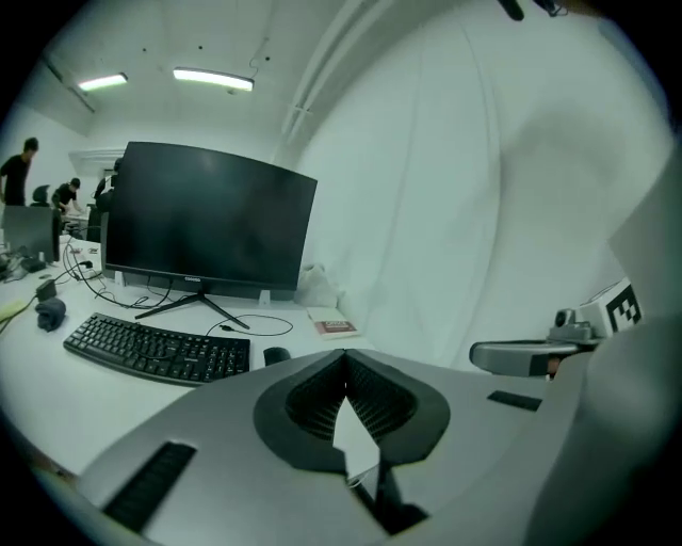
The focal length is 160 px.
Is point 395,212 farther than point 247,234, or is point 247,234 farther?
point 395,212

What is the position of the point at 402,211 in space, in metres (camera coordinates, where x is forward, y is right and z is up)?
(0.488, 0.196, 0.200)

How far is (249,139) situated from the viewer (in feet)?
6.66

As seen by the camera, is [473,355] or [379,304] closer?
[473,355]

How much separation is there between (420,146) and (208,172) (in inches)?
25.41

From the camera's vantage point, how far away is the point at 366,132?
0.75 metres

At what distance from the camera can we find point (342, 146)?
100.3cm

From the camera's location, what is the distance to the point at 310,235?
1.25 m

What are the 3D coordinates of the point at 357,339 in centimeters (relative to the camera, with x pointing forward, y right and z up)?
(49.9, 5.0, -21.8)

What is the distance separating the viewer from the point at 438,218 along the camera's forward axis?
0.38 meters

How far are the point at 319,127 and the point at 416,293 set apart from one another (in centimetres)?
269.9

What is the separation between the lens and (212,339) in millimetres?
283

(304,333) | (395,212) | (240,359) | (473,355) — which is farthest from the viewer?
(395,212)

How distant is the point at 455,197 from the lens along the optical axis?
0.34 metres

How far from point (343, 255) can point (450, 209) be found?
1.640 ft

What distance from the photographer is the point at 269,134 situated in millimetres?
2143

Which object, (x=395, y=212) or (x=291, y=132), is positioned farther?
(x=291, y=132)

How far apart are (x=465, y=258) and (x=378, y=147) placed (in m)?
0.65

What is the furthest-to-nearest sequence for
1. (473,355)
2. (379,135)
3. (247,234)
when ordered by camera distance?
(379,135) > (247,234) > (473,355)

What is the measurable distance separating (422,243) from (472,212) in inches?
5.92

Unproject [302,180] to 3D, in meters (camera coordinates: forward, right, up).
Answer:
(0.430, -0.118, 0.272)

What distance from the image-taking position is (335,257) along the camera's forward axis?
2.745ft

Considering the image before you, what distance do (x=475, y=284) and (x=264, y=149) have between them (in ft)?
10.90
